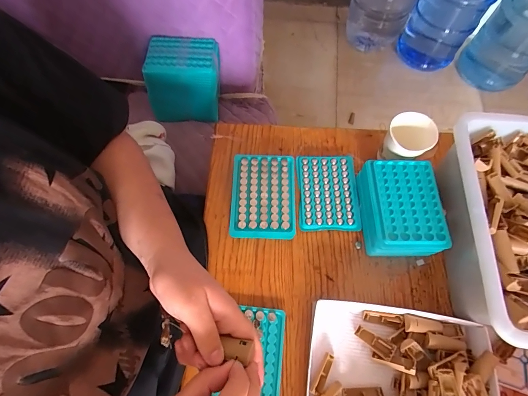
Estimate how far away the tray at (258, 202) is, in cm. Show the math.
Opposite edges: (262, 155), (262, 239)
Physical size ≈ 13.0 cm
Apparent size = 239 - 155 = 84 px
Focal length ≈ 290 px
Depth = focal length × physical size / apparent size = 290 × 13.0 / 84 = 44.9 cm
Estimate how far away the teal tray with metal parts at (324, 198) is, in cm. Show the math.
Opposite edges: (328, 156), (328, 230)
Physical size ≈ 11.8 cm
Apparent size = 230 - 156 = 74 px
Depth = focal length × physical size / apparent size = 290 × 11.8 / 74 = 46.2 cm
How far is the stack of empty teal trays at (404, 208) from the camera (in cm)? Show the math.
Opposite edges: (404, 160), (404, 256)
Physical size ≈ 14.0 cm
Apparent size = 256 - 160 = 96 px
Depth = focal length × physical size / apparent size = 290 × 14.0 / 96 = 42.3 cm
